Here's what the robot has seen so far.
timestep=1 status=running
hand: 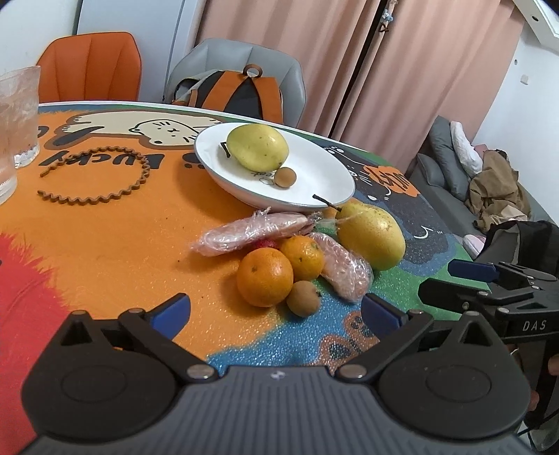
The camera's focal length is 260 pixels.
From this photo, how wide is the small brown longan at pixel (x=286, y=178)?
3 cm
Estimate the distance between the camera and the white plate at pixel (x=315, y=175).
37 cm
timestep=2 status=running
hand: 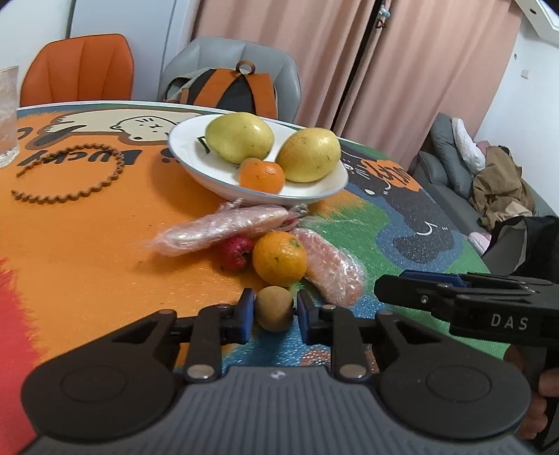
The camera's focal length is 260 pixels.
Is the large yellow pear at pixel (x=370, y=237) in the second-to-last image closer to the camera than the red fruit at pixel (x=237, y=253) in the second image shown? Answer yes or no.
No
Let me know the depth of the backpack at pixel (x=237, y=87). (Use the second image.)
69 cm
